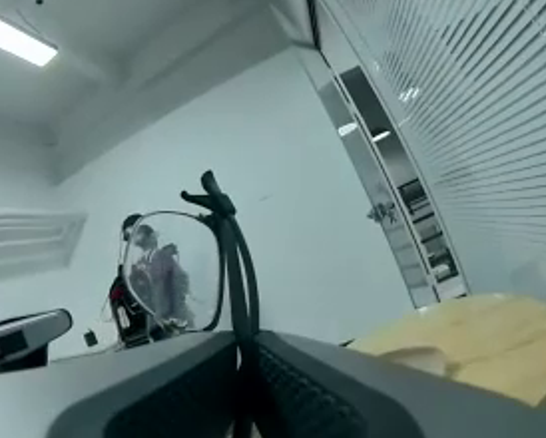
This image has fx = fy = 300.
depth check: the point at (485, 341) vs the spot at pixel (132, 104), which is farther
the spot at pixel (132, 104)
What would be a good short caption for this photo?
Gripper and black strap-like object in a white room
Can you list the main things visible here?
Gripper, black strap-like object, clear rounded panel, white wall, ceiling light, blinds, glass-fronted opening, yellowish surface
Report the depth value at the spot at pixel (415, 138).
1.17 m
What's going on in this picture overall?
A gripper with dark, textured fingers reaches into a tilted view of a pale indoor room, with a black strap-like object standing up between the fingers. Behind it are a clear rounded panel with a dark rim and a plain white wall. A ceiling light is at upper left, with slatted blinds on the right and a pale yellow surface below them.
How far off is the spot at pixel (283, 267) from whoever took this picture?
2.37 m
The spot at pixel (96, 36) — depth?
2.21 m
